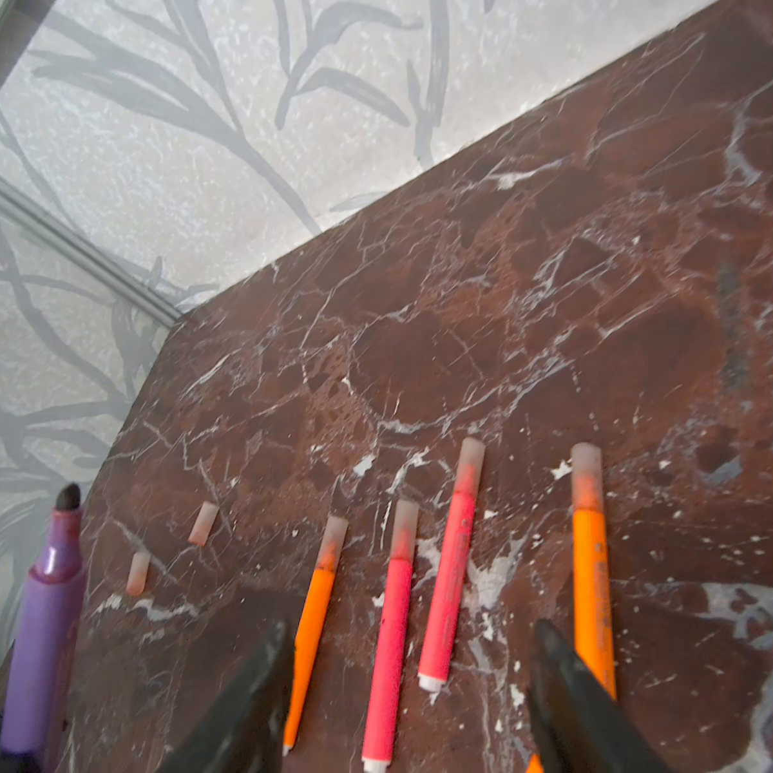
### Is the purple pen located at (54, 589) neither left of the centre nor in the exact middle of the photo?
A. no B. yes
A

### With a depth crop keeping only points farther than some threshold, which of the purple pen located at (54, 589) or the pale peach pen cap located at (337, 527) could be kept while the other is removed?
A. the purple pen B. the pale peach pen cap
B

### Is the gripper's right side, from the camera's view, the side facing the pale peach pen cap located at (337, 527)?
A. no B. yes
A

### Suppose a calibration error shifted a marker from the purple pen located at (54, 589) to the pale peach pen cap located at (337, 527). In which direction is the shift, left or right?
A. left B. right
B

